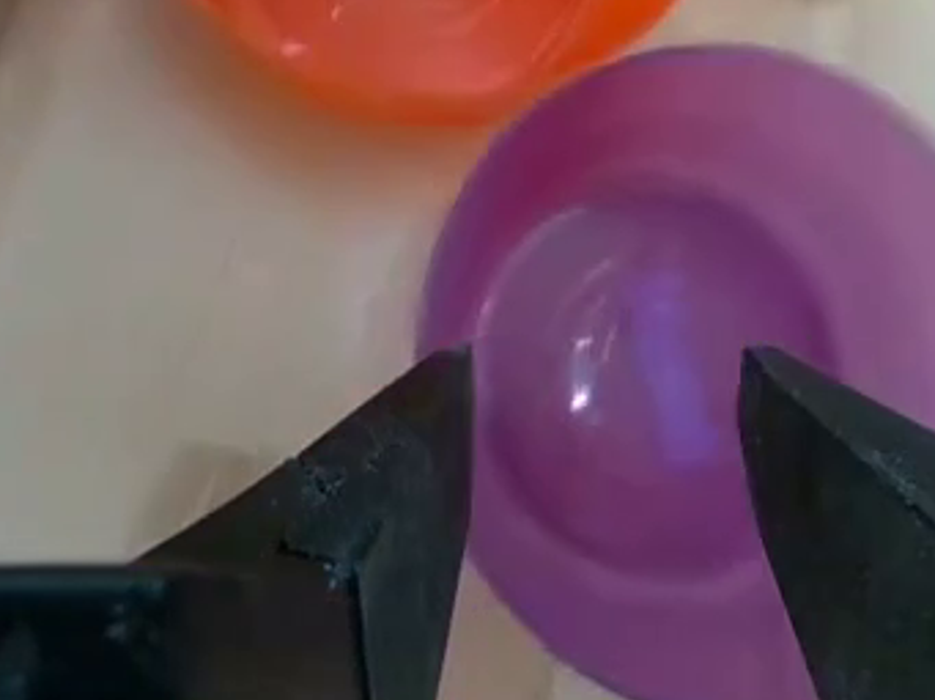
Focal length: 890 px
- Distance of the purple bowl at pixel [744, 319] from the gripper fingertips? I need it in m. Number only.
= 0.087
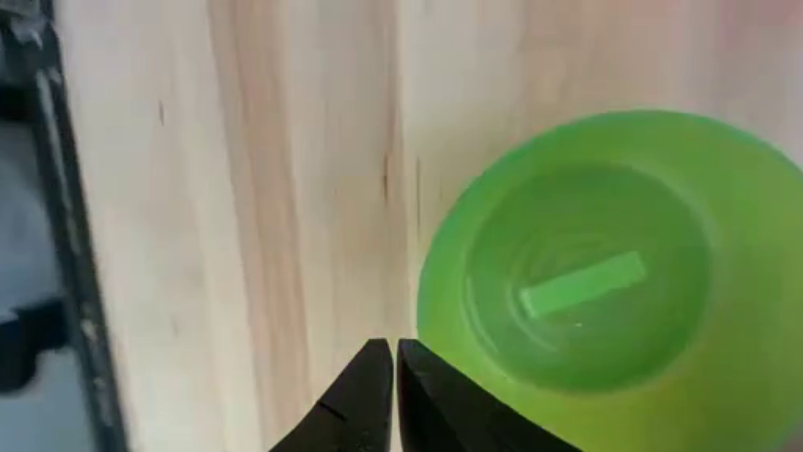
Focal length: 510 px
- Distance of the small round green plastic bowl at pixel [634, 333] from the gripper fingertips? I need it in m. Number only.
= 0.128
